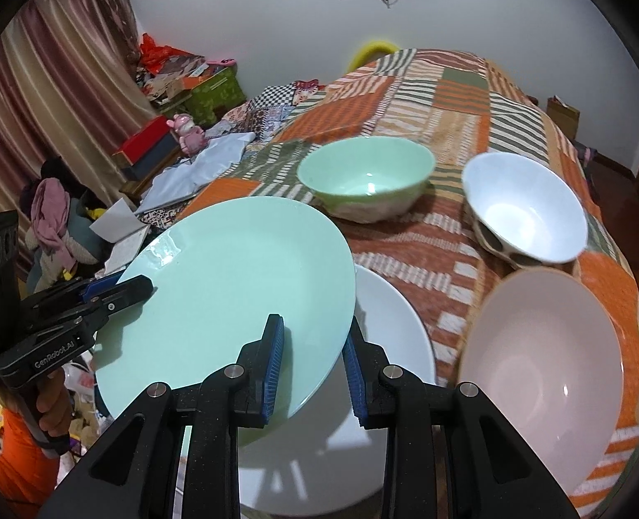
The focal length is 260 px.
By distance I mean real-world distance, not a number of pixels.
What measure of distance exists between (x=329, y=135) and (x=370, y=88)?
19.1 centimetres

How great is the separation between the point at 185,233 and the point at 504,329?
24.8cm

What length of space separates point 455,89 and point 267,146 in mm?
412

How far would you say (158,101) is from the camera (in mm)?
1203

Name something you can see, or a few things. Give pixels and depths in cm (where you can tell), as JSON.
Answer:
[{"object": "green bowl", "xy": [368, 174], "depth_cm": 29.3}, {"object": "white plate", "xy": [393, 317], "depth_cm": 16.0}, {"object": "pale pink bowl", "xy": [542, 360]}, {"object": "green plate", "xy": [232, 285], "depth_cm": 15.5}]

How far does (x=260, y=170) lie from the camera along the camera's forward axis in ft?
1.249

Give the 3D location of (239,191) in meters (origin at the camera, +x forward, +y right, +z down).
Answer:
(0.367, -0.122, -0.104)

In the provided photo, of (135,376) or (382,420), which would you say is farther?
(135,376)

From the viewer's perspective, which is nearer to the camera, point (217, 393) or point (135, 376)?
point (217, 393)

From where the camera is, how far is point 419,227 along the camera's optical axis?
8.97 inches

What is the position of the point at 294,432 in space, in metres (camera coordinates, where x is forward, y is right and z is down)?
(0.147, -0.016, 0.119)

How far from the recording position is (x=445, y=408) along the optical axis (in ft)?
0.212

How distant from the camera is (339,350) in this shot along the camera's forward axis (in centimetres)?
9.8

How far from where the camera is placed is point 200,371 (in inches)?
4.75

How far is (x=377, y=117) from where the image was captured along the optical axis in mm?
398

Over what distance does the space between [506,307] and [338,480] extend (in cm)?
15.3

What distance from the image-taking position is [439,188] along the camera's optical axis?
25.7cm

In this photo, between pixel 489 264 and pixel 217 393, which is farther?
pixel 489 264
